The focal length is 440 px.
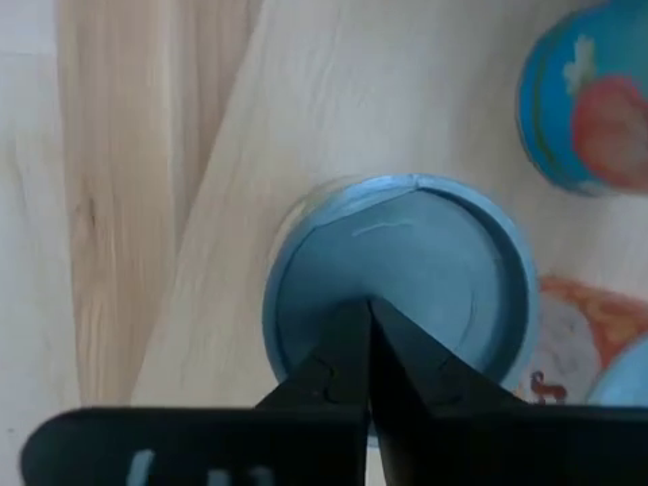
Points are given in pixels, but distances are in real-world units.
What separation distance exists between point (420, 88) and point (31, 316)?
175 mm

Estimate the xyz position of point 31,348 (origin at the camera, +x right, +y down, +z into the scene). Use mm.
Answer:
(-119, 43, 176)

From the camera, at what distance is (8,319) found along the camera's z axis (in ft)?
0.565

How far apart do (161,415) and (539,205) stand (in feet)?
0.555

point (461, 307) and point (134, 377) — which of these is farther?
point (134, 377)

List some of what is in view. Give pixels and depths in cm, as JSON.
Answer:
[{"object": "newest can", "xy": [402, 276], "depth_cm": 10.0}]

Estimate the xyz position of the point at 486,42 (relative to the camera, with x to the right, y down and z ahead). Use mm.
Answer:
(59, -72, 157)

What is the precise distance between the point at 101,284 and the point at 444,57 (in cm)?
15.8

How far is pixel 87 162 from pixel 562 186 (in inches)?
7.18

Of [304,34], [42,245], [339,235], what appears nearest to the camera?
[339,235]

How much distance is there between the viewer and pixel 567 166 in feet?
0.506

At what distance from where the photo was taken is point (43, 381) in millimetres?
179

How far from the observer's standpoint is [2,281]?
169mm

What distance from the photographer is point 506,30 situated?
0.157m

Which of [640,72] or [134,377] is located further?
[134,377]

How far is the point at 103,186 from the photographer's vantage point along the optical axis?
0.551 ft

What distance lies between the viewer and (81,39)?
0.157m

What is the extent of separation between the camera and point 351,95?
0.154 metres
